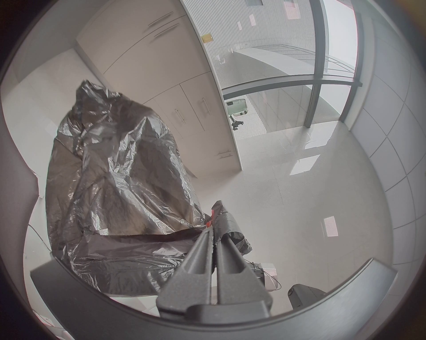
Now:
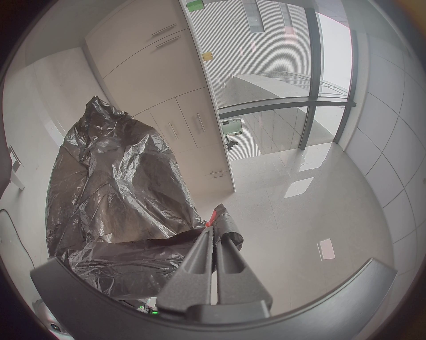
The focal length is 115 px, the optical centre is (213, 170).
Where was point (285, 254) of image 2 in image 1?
[290, 228]
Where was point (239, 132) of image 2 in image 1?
[244, 112]
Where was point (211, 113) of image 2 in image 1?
[216, 96]
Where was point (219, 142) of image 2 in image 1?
[226, 124]
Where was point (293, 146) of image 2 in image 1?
[298, 124]
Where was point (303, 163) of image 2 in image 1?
[309, 141]
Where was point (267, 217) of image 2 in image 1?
[273, 194]
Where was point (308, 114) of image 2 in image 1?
[313, 92]
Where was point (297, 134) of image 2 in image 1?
[303, 112]
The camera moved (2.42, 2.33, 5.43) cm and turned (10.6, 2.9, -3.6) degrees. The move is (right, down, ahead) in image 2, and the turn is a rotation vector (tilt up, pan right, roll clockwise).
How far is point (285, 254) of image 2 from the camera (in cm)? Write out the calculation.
In image 1: (290, 228)
Lens distortion: too large to triangulate
Depth by eye ≈ 85.4 cm
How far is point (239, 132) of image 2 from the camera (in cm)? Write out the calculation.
In image 1: (244, 112)
Lens distortion: too large to triangulate
Depth by eye ≈ 120.8 cm
